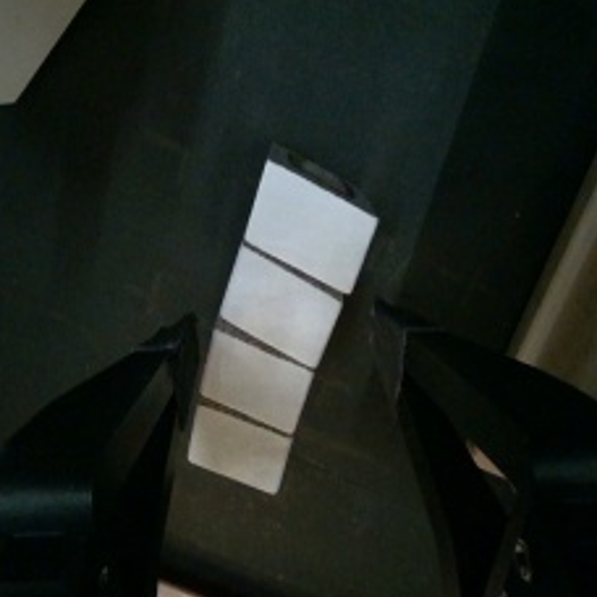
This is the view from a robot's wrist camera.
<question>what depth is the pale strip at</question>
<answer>The distance between the lens and the pale strip is 14.3 centimetres.</answer>
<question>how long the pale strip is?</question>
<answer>Taking its longest dimension, the pale strip measures about 3.7 centimetres.</answer>
